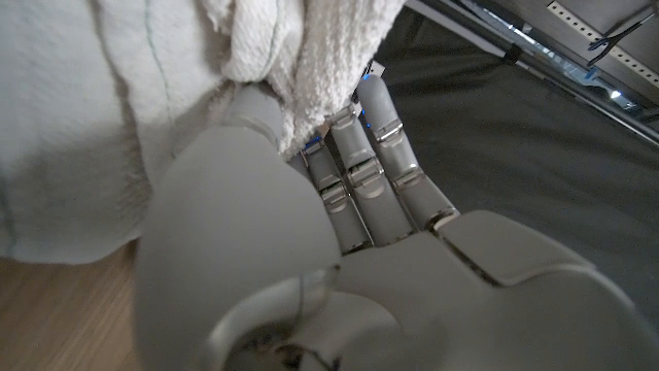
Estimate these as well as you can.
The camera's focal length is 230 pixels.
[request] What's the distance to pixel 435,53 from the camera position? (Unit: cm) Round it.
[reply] 57 cm
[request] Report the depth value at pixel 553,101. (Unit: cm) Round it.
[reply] 51 cm
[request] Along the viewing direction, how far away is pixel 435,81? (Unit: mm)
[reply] 573 mm
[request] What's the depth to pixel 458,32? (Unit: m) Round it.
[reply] 0.54 m
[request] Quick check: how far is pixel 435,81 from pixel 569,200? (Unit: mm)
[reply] 376 mm
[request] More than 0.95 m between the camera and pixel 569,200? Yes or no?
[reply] No
